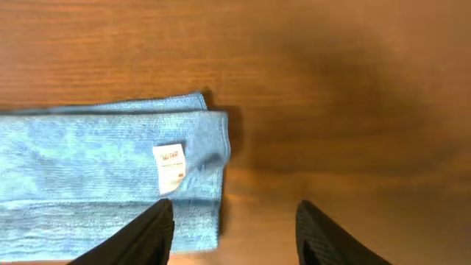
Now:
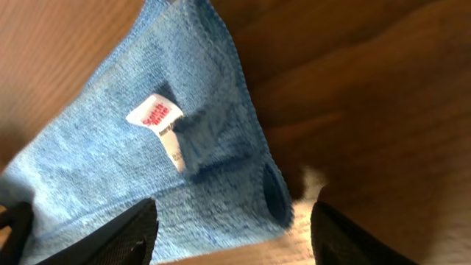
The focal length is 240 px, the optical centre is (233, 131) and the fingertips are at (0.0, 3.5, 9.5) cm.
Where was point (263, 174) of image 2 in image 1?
[217, 214]
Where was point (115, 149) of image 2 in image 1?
[113, 160]
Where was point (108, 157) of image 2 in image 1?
[100, 162]
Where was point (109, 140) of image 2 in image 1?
[115, 152]
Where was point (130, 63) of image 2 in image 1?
[170, 120]
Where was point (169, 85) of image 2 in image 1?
[185, 142]
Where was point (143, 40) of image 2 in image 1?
[185, 115]
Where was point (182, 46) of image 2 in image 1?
[210, 131]
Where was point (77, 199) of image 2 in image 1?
[34, 183]
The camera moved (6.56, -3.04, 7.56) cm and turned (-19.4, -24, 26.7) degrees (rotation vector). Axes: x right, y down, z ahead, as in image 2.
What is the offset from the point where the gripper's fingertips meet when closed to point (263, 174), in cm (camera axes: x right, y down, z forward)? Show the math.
Same point in image 1: (217, 214)
Lens distortion: small
Corrected for the turn = (217, 214) rotated by (19.4, 24, -26.7) degrees = (339, 109)
Parallax in x = 339 - 263 = 76 px
Pixels from centre = 339 - 233 = 106 px
Depth = (focal length · move right - pixels from centre · move ahead) / parallax = (240 · 6.56 - 106 · 7.56) / 76 = (1574.4 - 801.36) / 76 = 773.04 / 76 = 10.2 cm
Right of the camera = (x - centre x) · depth / focal length = (263 - 233) · 10.2 / 240 = 1.3 cm
Down from the camera = (y - centre y) · depth / focal length = (174 - 131) · 10.2 / 240 = 1.8 cm
Offset = (right, down, depth) - fingertips = (1.3, 1.8, 10.2) - (0.0, 3.5, 9.5) = (1.3, -1.7, 0.7) cm
Between the fingers? maybe
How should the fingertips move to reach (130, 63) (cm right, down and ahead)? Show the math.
Same point in image 1: (170, 120)
Lens distortion: small
Corrected for the turn = (170, 120) rotated by (19.4, 24, -26.7) degrees = (251, 45)
Parallax in x = 251 - 130 = 121 px
Pixels from centre = 251 - 233 = 18 px
Depth = (focal length · move right - pixels from centre · move ahead) / parallax = (240 · 6.56 - 18 · 7.56) / 121 = (1574.4 - 136.08) / 121 = 1438.32 / 121 = 11.9 cm
Right of the camera = (x - centre x) · depth / focal length = (130 - 233) · 11.9 / 240 = -5.1 cm
Down from the camera = (y - centre y) · depth / focal length = (63 - 131) · 11.9 / 240 = -3.4 cm
Offset = (right, down, depth) - fingertips = (-5.1, -3.4, 11.9) - (0.0, 3.5, 9.5) = (-5.1, -6.9, 2.4) cm
Between the fingers? no
